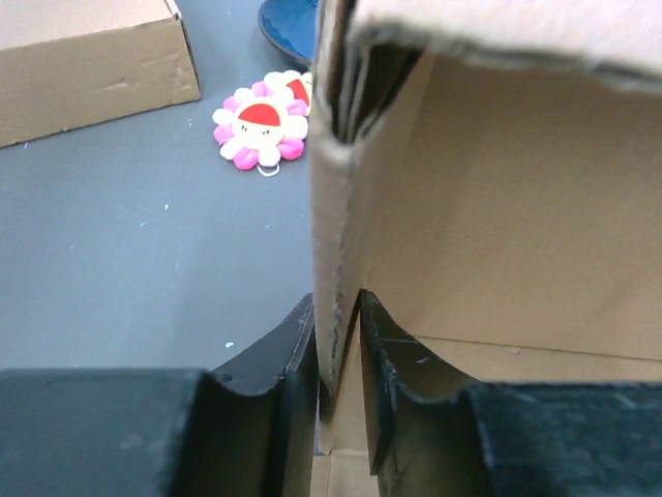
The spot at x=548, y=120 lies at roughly 110 millimeters from the camera.
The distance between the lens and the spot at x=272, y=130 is 276 millimeters.
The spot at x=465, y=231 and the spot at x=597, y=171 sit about 42 millimeters from each other.
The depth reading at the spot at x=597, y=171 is 118 millimeters.
